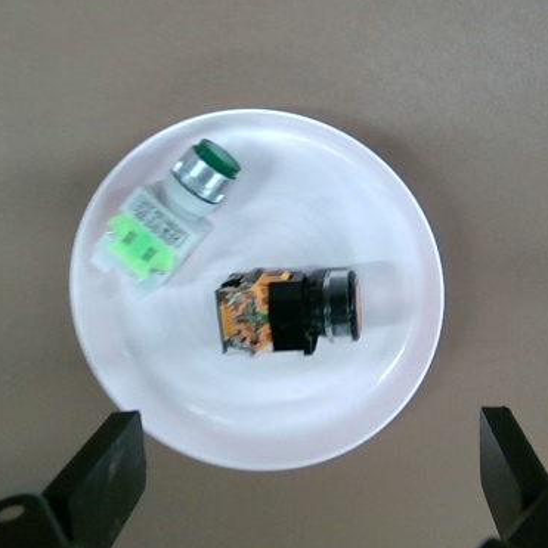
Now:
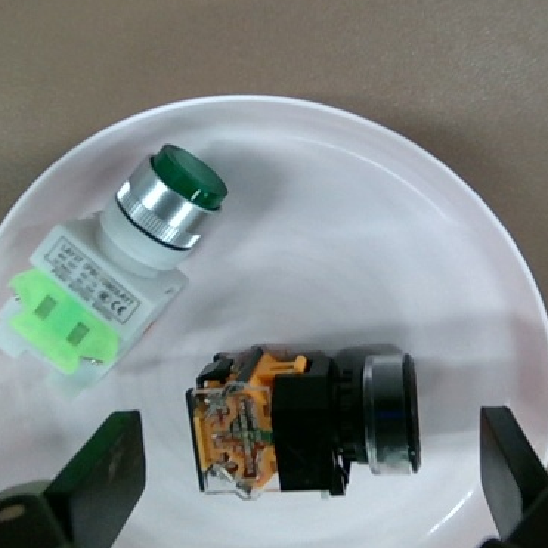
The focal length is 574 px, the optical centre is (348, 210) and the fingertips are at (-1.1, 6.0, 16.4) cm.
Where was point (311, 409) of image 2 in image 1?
[292, 300]
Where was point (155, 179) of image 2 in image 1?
[198, 159]
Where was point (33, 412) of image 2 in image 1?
[114, 309]
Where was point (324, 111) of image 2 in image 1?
[300, 119]
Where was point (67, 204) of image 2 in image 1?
[139, 175]
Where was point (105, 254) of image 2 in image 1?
[167, 205]
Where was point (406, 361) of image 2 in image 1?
[350, 274]
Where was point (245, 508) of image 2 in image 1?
[250, 368]
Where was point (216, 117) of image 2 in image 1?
[233, 122]
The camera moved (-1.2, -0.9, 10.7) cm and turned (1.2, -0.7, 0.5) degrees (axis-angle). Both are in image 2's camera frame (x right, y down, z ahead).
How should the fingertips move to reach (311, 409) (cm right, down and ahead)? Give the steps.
Same point in image 1: (292, 300)
Lens distortion: small
With the camera's turn undone = (292, 300) rotated by (-1.2, 0.7, -0.5) degrees = (300, 313)
Disparity in y = 313 - 409 = -96 px
Pixels from centre = 313 - 210 = 103 px
Depth = (focal length · move down - pixels from centre · move ahead) / disparity = (574 · (-0.9) - 103 · 10.7) / (-96) = (-516.6 - 1102.1) / (-96) = -1618.7 / (-96) = 16.9 cm
Right of the camera = (x - centre x) · depth / focal length = (311 - 348) · 16.9 / 574 = -1.1 cm
Down from the camera = (y - centre y) · depth / focal length = (409 - 210) · 16.9 / 574 = 5.9 cm
Offset = (right, down, depth) - fingertips = (-1.1, 5.9, 16.9) - (-1.1, 6.0, 16.4) = (0.0, -0.1, 0.5) cm
Between the fingers? maybe
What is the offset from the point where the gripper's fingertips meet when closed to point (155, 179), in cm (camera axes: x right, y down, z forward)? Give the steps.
Same point in image 1: (198, 159)
Lens distortion: small
With the camera's turn undone = (198, 159) rotated by (-1.2, 0.7, -0.5) degrees = (205, 173)
Disparity in x = 205 - 155 = 50 px
Pixels from centre = 205 - 348 = -143 px
Depth = (focal length · move right - pixels from centre · move ahead) / disparity = (574 · (-1.2) - (-143) · 10.7) / 50 = (-688.8 - (-1530.1)) / 50 = 841.3 / 50 = 16.8 cm
Right of the camera = (x - centre x) · depth / focal length = (155 - 348) · 16.8 / 574 = -5.6 cm
Down from the camera = (y - centre y) · depth / focal length = (179 - 210) · 16.8 / 574 = -0.9 cm
Offset = (right, down, depth) - fingertips = (-5.6, -0.9, 16.8) - (-1.1, 6.0, 16.4) = (-4.5, -6.9, 0.4) cm
Between the fingers? no
